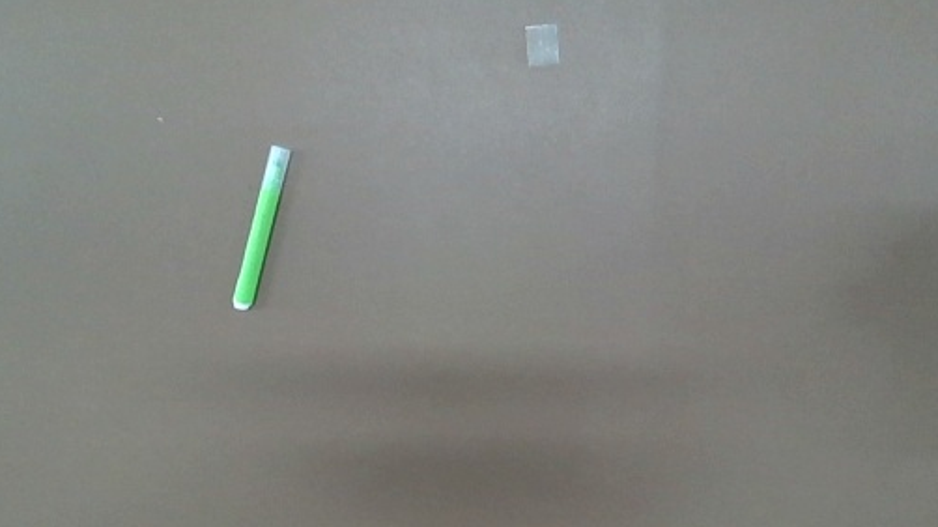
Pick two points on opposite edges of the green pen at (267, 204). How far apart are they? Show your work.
Real size ≈ 13.3 cm
Endpoints: (241, 311), (282, 146)
Apparent size = √((282 - 241)² + (311 - 146)²) = 170 px
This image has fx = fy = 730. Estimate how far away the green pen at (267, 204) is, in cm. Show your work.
Distance from the camera = focal length × real size / apparent size = 730 × 13.3 / 170 = 57.1 cm
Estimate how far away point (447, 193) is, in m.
0.564
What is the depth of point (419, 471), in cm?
59.2
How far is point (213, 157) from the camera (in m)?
0.565
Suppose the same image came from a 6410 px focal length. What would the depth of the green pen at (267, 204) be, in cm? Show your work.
Distance from the camera = focal length × real size / apparent size = 6410 × 13.3 / 170 = 501.5 cm
